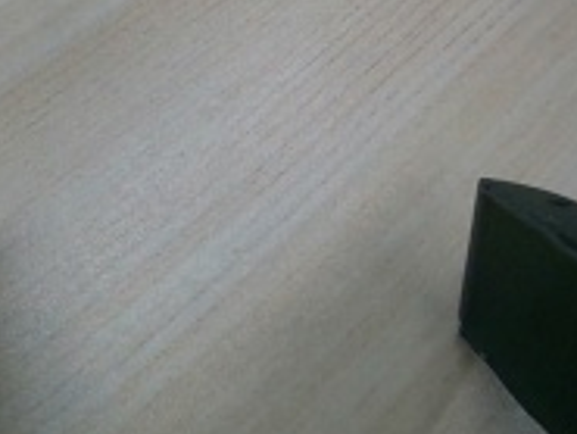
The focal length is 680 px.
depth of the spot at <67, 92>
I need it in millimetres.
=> Approximately 122 mm.
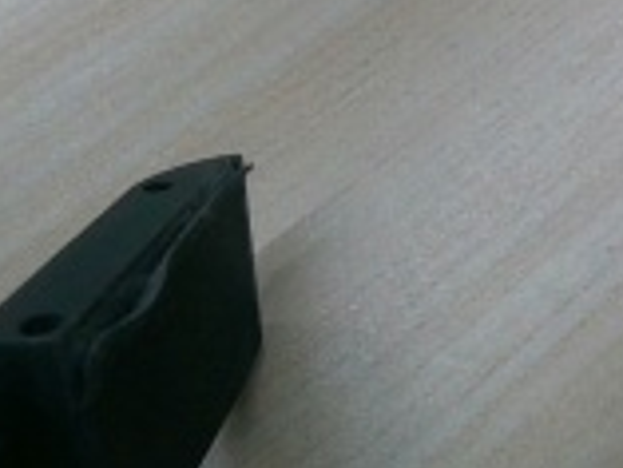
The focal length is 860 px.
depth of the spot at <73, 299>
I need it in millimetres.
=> Approximately 72 mm.
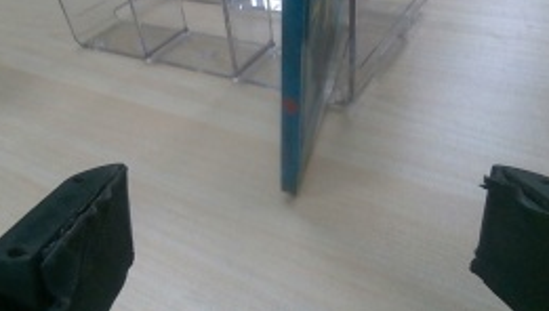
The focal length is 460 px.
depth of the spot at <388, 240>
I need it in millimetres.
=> Approximately 197 mm.
